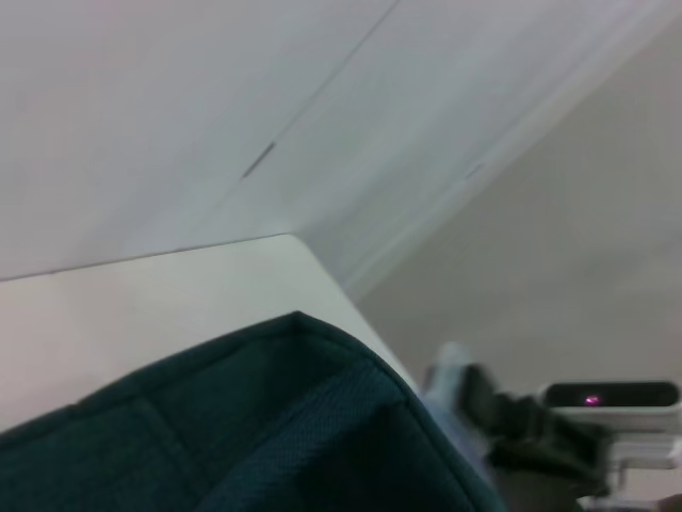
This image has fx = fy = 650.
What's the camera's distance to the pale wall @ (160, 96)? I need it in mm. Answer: approx. 400 mm
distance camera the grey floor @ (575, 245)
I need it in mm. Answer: approx. 1550 mm
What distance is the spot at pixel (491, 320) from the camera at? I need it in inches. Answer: approx. 65.2 in
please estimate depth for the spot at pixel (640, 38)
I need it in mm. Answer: approx. 1314 mm
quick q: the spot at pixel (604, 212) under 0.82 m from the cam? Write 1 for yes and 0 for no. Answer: 0
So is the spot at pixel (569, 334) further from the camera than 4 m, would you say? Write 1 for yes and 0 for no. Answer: 0
